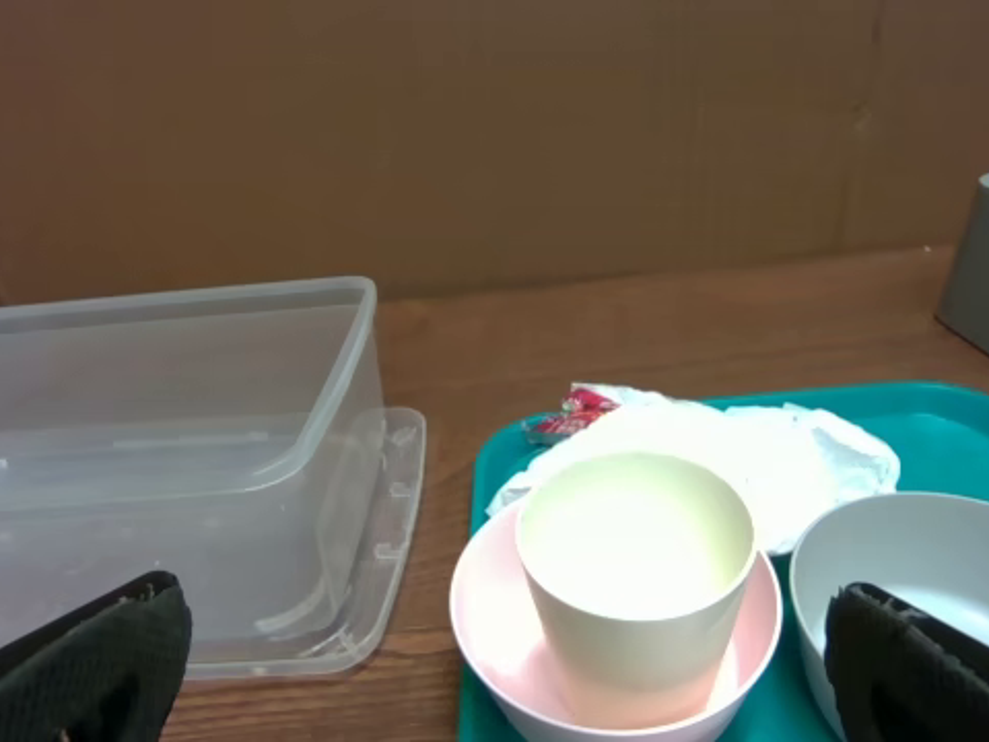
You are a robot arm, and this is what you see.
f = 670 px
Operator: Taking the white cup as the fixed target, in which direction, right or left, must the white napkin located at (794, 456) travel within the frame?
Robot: left
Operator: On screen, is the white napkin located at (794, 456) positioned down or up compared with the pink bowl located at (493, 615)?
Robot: up
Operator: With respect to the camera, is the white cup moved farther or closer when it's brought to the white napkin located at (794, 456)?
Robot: farther
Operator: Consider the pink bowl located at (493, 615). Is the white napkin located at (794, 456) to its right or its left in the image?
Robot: right
